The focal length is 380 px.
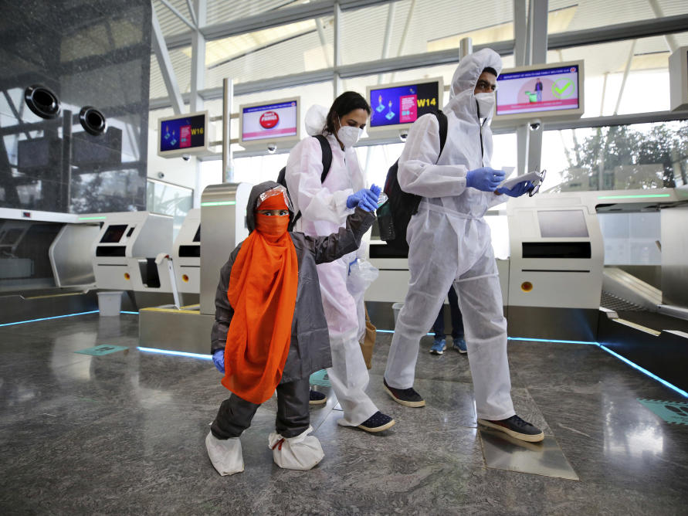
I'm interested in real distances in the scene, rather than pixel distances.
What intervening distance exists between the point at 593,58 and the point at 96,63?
7240 mm

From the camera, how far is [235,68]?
7.31 m

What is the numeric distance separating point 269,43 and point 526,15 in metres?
4.28

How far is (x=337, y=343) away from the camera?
1660 mm

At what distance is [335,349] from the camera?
1674 mm

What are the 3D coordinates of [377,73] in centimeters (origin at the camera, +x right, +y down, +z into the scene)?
(54, -295, 614)

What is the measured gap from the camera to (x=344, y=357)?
1.65 m

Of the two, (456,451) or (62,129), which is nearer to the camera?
(456,451)

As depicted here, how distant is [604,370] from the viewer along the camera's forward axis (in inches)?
101

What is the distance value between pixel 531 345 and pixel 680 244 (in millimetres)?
1487

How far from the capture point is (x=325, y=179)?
1.73 meters

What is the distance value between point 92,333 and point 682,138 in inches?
272

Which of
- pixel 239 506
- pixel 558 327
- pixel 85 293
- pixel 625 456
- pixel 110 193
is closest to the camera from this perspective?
pixel 239 506

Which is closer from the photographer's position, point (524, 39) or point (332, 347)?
point (332, 347)

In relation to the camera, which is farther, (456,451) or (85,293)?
(85,293)

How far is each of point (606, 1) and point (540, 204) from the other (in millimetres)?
3518

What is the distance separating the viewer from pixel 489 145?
1886 mm

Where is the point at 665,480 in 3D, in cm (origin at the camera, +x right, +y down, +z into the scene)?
(110, 76, 129)

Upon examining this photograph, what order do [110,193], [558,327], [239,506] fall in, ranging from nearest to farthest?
[239,506], [558,327], [110,193]

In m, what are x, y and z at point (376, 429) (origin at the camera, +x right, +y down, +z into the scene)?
(0.14, 0.73, 1.65)

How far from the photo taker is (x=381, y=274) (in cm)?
391

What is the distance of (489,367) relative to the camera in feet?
5.48

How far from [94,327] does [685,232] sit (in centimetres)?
560
